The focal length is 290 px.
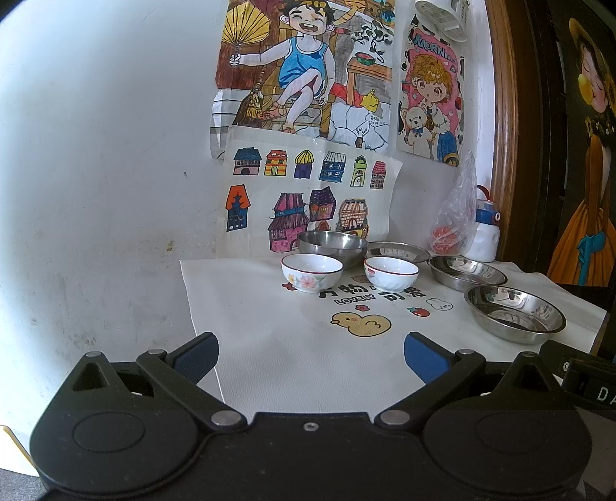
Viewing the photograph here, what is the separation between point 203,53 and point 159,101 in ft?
0.363

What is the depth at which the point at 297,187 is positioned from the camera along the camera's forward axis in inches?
20.38

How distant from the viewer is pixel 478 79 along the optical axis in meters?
0.641

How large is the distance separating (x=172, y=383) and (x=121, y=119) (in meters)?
0.461

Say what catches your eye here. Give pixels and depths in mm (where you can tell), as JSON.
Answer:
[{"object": "flowered bowl", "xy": [311, 272]}, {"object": "steel bowl", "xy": [333, 246]}, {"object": "yellow duck", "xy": [359, 323], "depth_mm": 330}, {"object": "white cloth", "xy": [269, 347], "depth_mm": 269}, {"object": "shallow steel plate", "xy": [396, 252]}, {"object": "red-rimmed bowl", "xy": [390, 272]}]

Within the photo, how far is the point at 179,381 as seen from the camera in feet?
0.238

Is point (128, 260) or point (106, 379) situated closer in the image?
point (106, 379)

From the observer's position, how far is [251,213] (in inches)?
19.62

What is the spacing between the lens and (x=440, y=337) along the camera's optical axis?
309mm

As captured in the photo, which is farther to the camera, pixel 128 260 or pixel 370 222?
pixel 370 222

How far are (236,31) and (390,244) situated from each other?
0.538 m

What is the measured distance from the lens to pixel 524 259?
78.2cm

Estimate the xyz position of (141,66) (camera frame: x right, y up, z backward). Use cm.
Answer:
(-27.3, 32.1, -32.2)

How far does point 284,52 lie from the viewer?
1.361ft

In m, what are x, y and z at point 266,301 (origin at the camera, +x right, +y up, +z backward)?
(-0.056, -0.046, -0.365)

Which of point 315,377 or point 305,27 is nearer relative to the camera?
point 315,377

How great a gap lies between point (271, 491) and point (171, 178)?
1.551 feet

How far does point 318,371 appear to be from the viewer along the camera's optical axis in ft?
0.792
